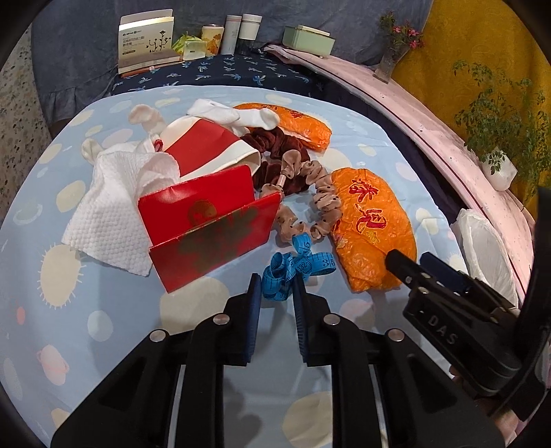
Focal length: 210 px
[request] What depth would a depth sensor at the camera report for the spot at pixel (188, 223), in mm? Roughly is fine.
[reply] approximately 145 mm
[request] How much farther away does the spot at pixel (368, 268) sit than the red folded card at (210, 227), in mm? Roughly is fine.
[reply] approximately 45 mm
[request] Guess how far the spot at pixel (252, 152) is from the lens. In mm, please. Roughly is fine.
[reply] approximately 157 mm
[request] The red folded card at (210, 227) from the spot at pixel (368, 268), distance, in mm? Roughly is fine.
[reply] approximately 125 mm
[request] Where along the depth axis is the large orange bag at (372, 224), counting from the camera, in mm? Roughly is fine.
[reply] approximately 181 mm
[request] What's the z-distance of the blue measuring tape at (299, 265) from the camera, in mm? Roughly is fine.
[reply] approximately 119 mm
